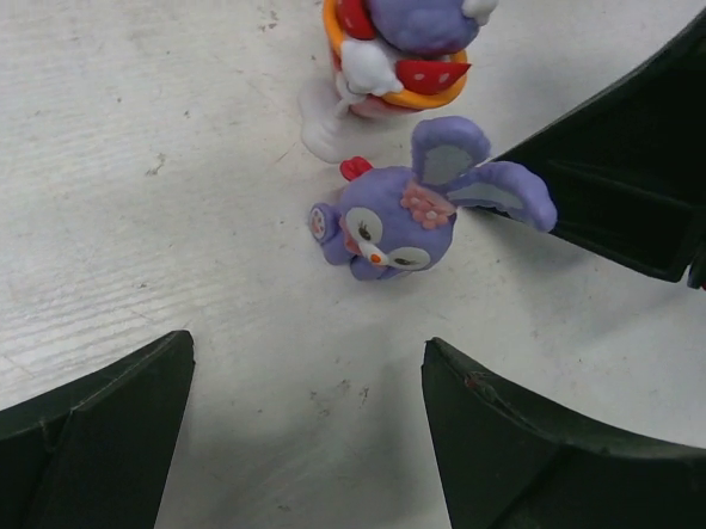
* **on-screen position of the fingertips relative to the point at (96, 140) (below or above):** below
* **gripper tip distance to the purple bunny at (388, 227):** 4.6 centimeters
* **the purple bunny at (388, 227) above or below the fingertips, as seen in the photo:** above
